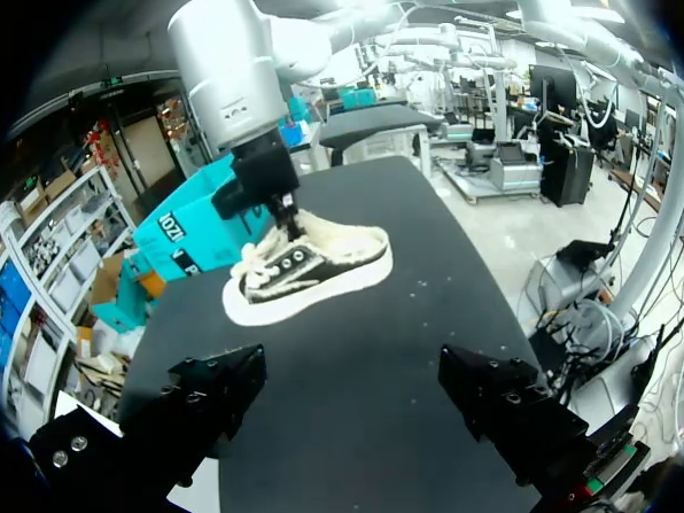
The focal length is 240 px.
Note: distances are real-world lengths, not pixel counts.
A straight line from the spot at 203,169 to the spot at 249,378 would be 85 cm long.
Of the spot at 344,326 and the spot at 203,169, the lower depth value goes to the spot at 344,326.
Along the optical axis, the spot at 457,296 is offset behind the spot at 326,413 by 7 cm.
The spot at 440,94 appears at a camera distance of 308 cm.
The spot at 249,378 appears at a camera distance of 8 cm.
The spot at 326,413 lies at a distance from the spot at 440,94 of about 432 cm.
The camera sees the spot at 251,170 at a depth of 24 cm.
